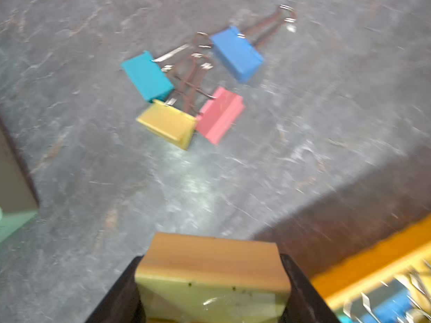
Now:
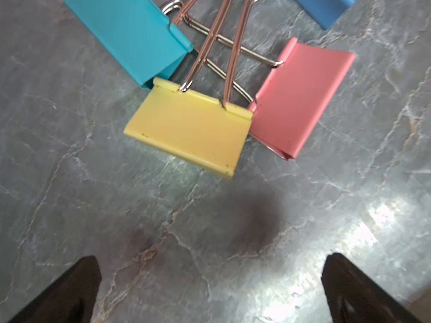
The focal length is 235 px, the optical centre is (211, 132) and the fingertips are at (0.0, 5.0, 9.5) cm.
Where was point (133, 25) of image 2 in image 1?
[147, 76]
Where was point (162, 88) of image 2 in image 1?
[156, 103]
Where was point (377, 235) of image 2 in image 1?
[256, 189]
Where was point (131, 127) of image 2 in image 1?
[140, 118]
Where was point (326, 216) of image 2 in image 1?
[230, 176]
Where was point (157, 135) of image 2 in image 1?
[150, 122]
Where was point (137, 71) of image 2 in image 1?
[146, 95]
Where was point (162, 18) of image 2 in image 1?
[161, 73]
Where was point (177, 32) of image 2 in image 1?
[167, 79]
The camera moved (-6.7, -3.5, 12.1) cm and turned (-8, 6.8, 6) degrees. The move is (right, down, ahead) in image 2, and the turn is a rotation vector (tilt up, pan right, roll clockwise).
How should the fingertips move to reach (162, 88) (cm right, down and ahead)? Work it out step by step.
Same point in image 1: (156, 103)
Lens distortion: small
Without the rotation = (156, 103) rotated by (8, -6.8, -6) degrees = (119, 75)
Parallax in x = 119 − 162 = -43 px
Pixels from centre = 119 − 211 = -92 px
Depth = (focal length × move right − pixels from centre × move ahead) / parallax = (235 × (-6.7) − (-92) × 12.1) / (-43) = (-1574.5 − (-1113.2)) / (-43) = -461.3 / (-43) = 10.7 cm
Right of the camera = (x − centre x) × depth / focal length = (162 − 211) × 10.7 / 235 = -2.2 cm
Down from the camera = (y − centre y) × depth / focal length = (88 − 132) × 10.7 / 235 = -2.0 cm
Offset = (right, down, depth) − fingertips = (-2.2, -2.0, 10.7) − (0.0, 5.0, 9.5) = (-2.2, -7.0, 1.2) cm
Between the fingers? no
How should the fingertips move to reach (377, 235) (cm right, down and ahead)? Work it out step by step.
Same point in image 1: (256, 189)
Lens distortion: small
Without the rotation = (256, 189) rotated by (8, -6.8, -6) degrees = (231, 151)
Parallax in x = 231 − 377 = -146 px
Pixels from centre = 231 − 211 = 20 px
Depth = (focal length × move right − pixels from centre × move ahead) / parallax = (235 × (-6.7) − 20 × 12.1) / (-146) = (-1574.5 − 242) / (-146) = -1816.5 / (-146) = 12.4 cm
Right of the camera ≈ 8.8 cm
Down from the camera ≈ 5.1 cm
Offset = (right, down, depth) − fingertips = (8.8, 5.1, 12.4) − (0.0, 5.0, 9.5) = (8.8, 0.1, 2.9) cm
Between the fingers? no
